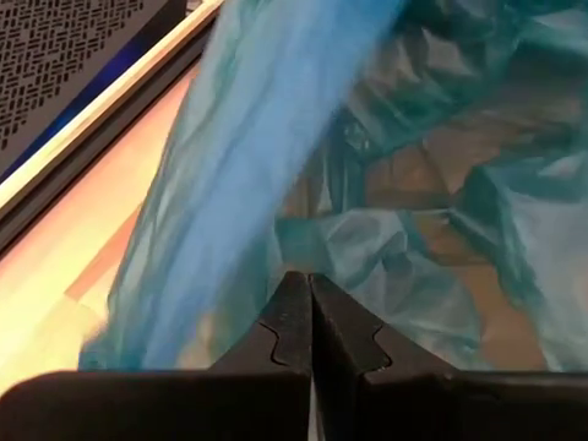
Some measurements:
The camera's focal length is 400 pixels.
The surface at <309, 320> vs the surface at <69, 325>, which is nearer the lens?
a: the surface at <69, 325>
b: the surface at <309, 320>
b
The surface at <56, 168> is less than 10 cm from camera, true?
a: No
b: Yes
a
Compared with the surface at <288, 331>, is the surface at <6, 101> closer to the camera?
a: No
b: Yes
a
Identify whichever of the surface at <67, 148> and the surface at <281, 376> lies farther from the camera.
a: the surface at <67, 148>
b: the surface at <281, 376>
a
